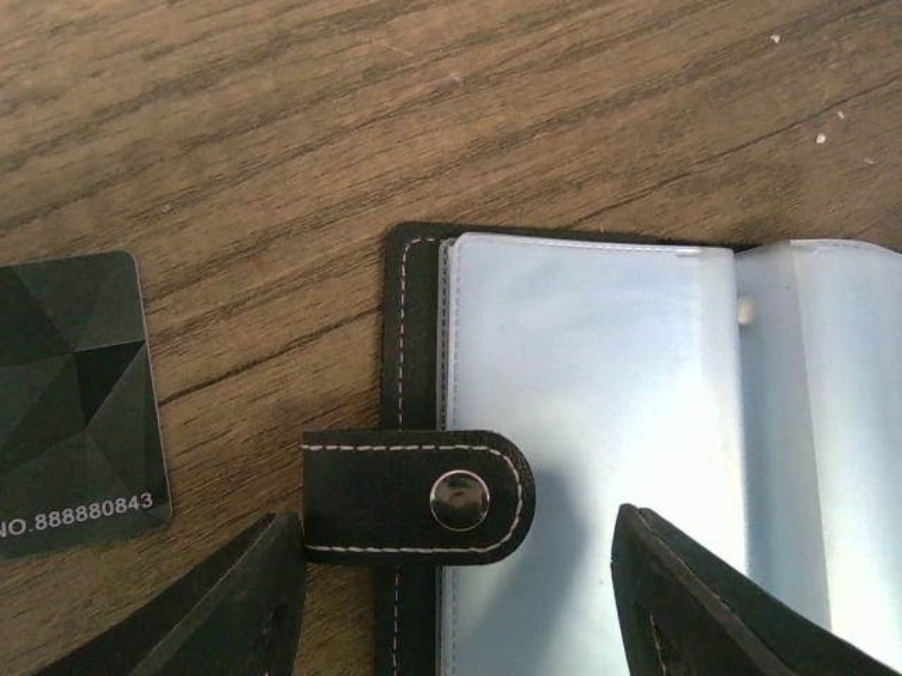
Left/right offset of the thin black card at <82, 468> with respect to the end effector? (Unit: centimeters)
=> left 7.0 cm
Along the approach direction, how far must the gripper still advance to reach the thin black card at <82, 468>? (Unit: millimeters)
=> 10 mm
